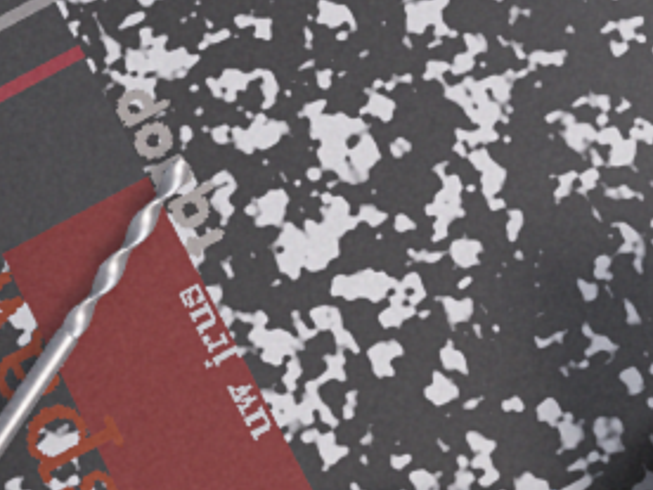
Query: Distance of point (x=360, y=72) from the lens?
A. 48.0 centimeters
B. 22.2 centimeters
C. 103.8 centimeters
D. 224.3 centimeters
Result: B
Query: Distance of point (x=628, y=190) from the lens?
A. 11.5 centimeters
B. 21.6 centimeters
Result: B
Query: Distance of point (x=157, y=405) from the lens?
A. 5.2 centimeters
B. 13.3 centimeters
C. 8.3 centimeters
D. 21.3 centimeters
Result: D
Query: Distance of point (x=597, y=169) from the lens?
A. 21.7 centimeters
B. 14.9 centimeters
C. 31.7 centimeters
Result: A
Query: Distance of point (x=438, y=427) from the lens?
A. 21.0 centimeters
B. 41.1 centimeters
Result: A
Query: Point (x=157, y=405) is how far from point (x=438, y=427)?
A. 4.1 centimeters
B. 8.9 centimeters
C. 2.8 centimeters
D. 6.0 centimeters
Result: A
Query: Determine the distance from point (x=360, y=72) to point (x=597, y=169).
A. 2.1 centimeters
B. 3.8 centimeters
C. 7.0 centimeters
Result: B
